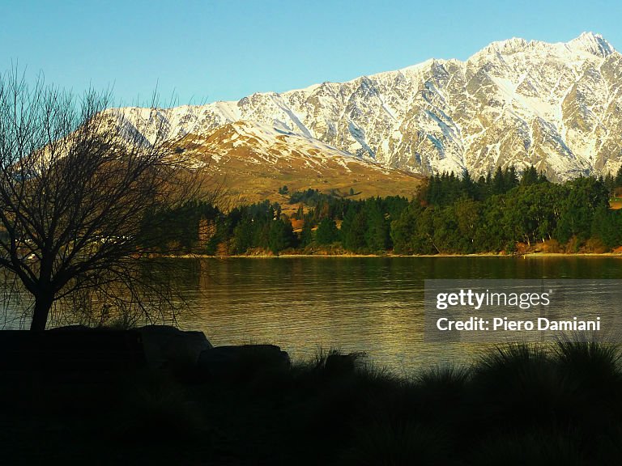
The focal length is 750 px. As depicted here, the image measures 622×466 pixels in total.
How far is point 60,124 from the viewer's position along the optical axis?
70.1 feet

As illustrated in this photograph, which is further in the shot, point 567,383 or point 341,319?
point 341,319

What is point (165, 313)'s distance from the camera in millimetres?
36244

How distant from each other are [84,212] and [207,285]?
5123 centimetres

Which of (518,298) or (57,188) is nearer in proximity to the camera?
(57,188)

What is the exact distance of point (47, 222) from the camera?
2017 centimetres

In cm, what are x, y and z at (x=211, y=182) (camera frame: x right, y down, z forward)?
(-336, -172, 2551)

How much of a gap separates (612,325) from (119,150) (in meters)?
25.1

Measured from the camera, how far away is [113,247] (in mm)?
20913

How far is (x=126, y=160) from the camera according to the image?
69.6ft

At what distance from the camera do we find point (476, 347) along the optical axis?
27.0m

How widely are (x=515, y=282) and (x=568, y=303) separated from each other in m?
23.7

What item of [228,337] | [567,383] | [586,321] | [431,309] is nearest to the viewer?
[567,383]

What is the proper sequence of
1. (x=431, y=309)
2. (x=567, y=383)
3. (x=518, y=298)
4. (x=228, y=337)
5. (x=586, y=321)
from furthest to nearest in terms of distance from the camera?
1. (x=518, y=298)
2. (x=431, y=309)
3. (x=586, y=321)
4. (x=228, y=337)
5. (x=567, y=383)

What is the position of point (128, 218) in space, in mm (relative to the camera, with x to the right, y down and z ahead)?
(-5066, -393, 20974)

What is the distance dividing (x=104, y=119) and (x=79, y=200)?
3.03m

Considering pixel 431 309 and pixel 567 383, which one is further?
pixel 431 309

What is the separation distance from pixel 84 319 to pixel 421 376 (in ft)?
52.5

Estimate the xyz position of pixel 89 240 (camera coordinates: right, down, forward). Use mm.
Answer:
(-6062, 211, 20736)

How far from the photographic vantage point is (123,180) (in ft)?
67.2

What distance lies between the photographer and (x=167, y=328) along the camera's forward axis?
22410 mm

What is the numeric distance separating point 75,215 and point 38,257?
6.52ft

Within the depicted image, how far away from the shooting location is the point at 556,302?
5029cm
